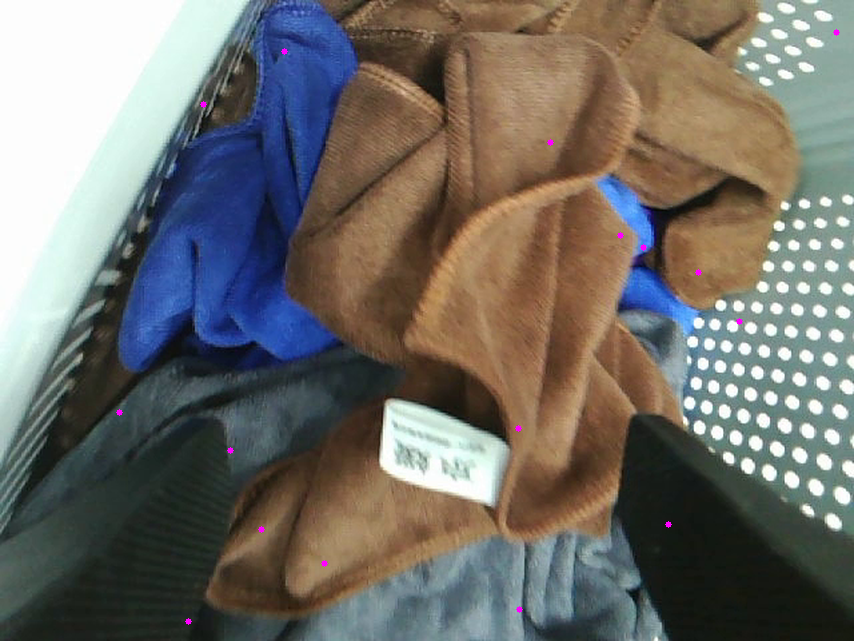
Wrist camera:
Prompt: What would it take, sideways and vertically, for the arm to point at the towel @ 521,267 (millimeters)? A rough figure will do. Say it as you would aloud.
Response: right thirty-one millimetres, then up eight millimetres

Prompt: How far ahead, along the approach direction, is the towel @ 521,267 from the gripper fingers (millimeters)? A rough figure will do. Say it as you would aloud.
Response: eighty-eight millimetres

